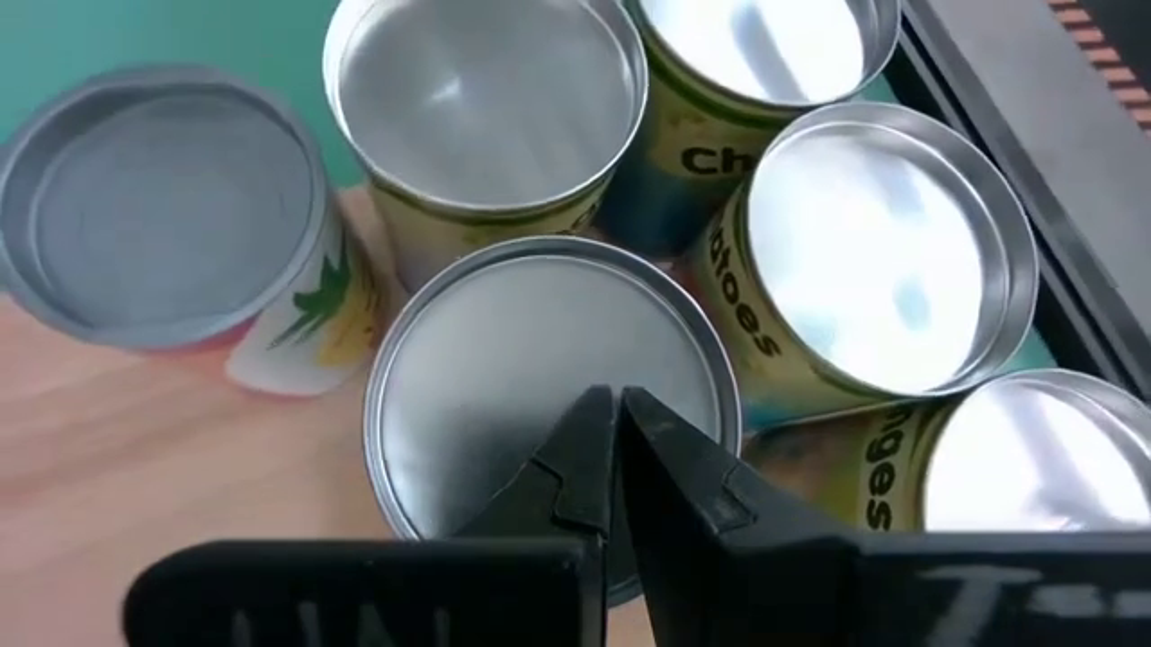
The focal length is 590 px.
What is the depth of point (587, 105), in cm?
12.3
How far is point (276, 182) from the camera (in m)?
0.13
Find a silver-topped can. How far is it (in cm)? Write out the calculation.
Position in the image: (486, 90)
Edges: (357, 153), (642, 53)
Span in the image = √((642 − 357)² + (153 − 53)²) = 302 px
Physical span ≈ 6.3 cm
Depth = focal length × physical span ÷ span in the image = 590 × 6.3 ÷ 302 = 12.3 cm
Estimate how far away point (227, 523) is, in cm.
17.9
